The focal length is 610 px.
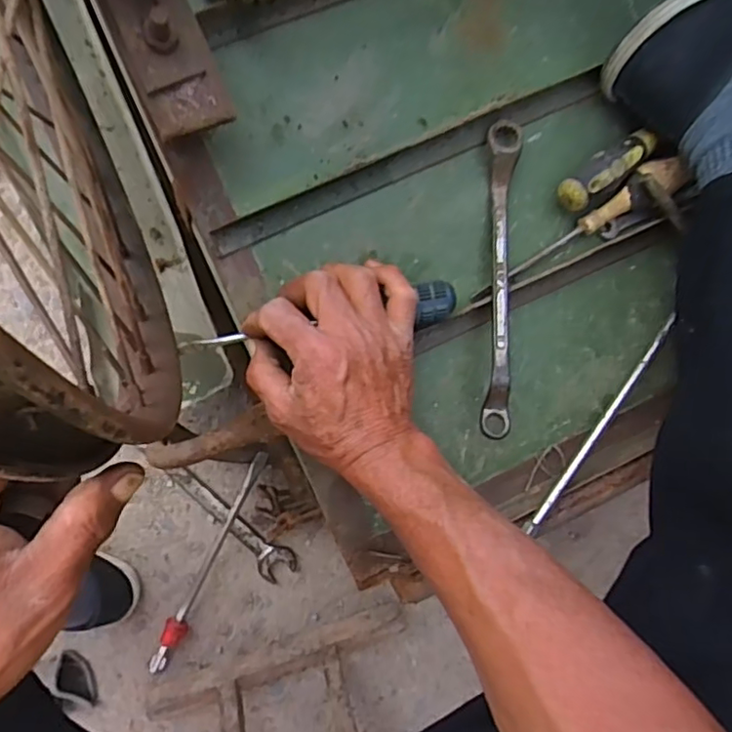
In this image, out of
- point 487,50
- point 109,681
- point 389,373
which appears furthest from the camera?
point 109,681

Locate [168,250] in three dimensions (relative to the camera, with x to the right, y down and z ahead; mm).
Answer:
(-204, -119, 625)

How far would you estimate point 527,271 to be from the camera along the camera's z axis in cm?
45.6

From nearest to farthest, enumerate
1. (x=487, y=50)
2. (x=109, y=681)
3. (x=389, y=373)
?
1. (x=389, y=373)
2. (x=487, y=50)
3. (x=109, y=681)

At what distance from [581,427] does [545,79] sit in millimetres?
266

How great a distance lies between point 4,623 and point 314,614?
1.656 feet

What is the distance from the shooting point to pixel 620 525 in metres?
0.733

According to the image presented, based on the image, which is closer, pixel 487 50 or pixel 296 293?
pixel 296 293

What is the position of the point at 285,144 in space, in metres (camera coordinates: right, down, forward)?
(-0.055, -0.152, 0.416)

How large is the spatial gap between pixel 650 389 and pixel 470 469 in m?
0.164

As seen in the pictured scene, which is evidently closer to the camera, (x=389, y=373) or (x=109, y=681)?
(x=389, y=373)

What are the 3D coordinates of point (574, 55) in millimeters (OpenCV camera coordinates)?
(156, -233, 453)

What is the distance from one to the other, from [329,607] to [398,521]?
405mm

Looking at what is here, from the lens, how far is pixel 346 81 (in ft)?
1.385

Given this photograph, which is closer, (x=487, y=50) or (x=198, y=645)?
(x=487, y=50)

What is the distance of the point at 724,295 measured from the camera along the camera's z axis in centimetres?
37.6

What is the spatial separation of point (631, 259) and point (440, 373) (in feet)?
0.588

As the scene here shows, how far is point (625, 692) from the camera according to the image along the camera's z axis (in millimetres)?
255

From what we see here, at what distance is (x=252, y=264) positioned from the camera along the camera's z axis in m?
0.420

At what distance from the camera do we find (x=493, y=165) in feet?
1.450

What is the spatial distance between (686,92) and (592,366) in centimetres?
20.3

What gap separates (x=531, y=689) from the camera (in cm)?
27.3

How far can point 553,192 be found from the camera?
45.9cm
